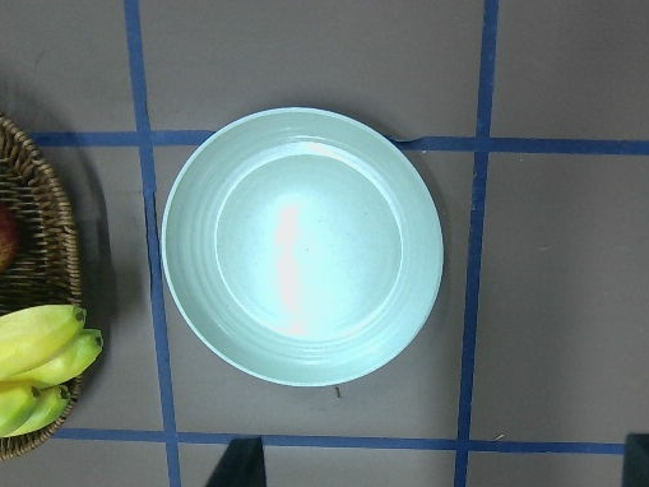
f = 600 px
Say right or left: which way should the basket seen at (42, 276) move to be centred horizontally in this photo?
Right
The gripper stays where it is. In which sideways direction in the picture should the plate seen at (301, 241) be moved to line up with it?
Right
